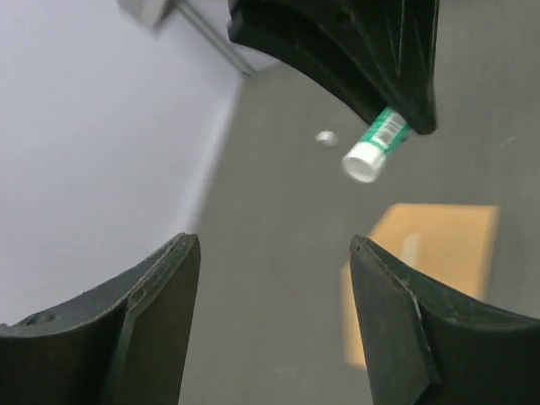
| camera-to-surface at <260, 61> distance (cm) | 101.3 |
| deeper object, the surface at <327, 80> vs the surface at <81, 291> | surface at <81, 291> |
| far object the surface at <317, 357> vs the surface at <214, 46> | surface at <214, 46> |
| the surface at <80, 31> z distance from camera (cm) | 75.3 |
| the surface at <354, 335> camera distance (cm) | 49.9 |
